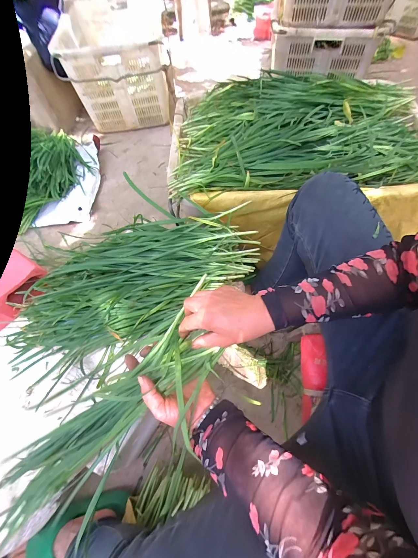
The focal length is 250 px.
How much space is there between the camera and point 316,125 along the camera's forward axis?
0.568 m

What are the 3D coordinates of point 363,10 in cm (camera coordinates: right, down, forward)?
(62.8, -108.4, 99.6)

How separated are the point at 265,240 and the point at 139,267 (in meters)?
0.356

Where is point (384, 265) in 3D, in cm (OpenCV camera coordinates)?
(21.3, -1.6, 29.0)

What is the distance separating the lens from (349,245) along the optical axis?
1.294ft

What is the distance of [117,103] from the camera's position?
115.7 centimetres

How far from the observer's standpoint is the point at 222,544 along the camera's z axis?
0.835 ft

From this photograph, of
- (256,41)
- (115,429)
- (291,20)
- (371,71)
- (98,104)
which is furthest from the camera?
(256,41)

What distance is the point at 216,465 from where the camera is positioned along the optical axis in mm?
301

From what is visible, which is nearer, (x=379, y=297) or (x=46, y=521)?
(x=379, y=297)

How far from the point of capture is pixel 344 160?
523 millimetres

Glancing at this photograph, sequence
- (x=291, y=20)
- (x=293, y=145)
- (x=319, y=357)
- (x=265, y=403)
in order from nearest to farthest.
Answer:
(x=319, y=357) < (x=293, y=145) < (x=265, y=403) < (x=291, y=20)

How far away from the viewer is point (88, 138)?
1.257 metres

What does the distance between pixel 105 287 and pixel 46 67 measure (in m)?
1.216

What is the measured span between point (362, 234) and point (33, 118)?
1.500 metres

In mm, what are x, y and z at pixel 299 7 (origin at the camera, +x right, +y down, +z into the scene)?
(345, -1022, 939)

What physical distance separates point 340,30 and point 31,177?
54.01 inches

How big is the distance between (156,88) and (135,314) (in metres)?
1.127

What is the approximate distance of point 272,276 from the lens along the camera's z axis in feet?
1.926

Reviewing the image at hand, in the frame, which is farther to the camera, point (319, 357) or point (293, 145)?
point (293, 145)

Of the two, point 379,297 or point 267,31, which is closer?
point 379,297

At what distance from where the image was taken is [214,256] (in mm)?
514

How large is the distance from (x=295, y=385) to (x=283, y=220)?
0.452 m
